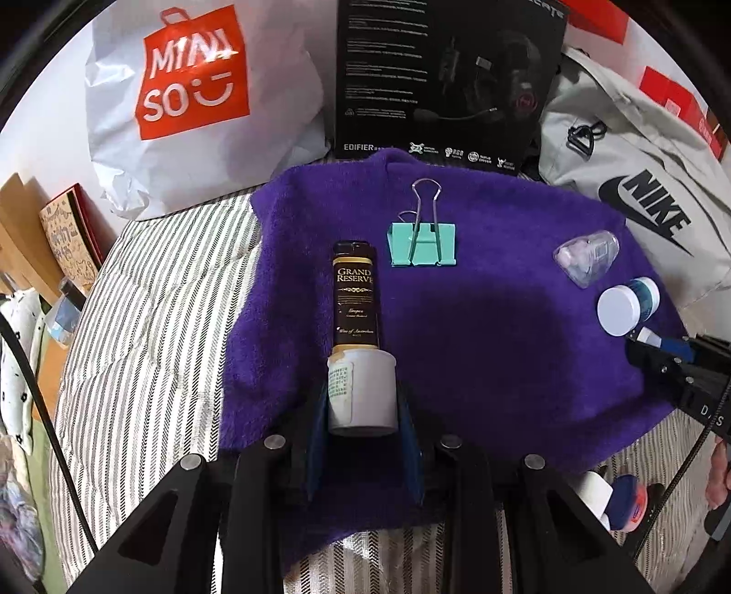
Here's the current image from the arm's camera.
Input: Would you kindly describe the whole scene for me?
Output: A purple cloth is spread over a striped, quilted surface, with a binder clip, a dark bottle with a label, a white container and other small items on it. A white shopping bag, a black Edifier box and a pale Nike bag stand along the back. Dark gripper parts enter from the bottom, and another gripper-like device and part of a hand are visible at the right.
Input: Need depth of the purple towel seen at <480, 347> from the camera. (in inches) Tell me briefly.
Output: About 5.6 inches from the camera.
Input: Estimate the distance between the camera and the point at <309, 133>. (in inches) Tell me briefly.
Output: I'd say 8.3 inches.
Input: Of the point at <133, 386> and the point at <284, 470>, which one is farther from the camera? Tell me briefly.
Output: The point at <133, 386> is farther.
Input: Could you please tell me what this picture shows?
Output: A gripper reaches over a cloth-covered surface with small containers and a clip on it, with bags and a box standing behind.
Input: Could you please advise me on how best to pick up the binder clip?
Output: Gently grasp its wire handles.
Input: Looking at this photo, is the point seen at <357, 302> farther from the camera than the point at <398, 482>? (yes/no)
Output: yes
